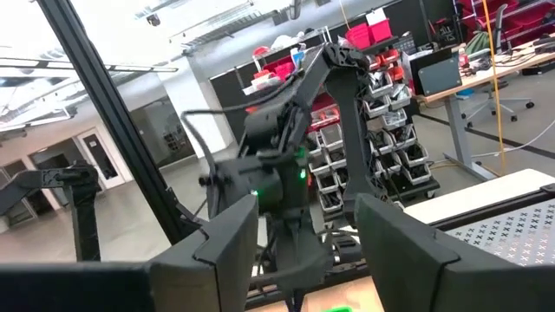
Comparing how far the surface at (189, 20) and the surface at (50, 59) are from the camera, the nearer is the surface at (50, 59).
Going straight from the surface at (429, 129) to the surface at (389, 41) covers 6.6 ft.
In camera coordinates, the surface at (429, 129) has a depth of 11.5 ft.
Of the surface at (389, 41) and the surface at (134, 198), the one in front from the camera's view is the surface at (389, 41).
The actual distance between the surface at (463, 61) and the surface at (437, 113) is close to 5.9 ft.
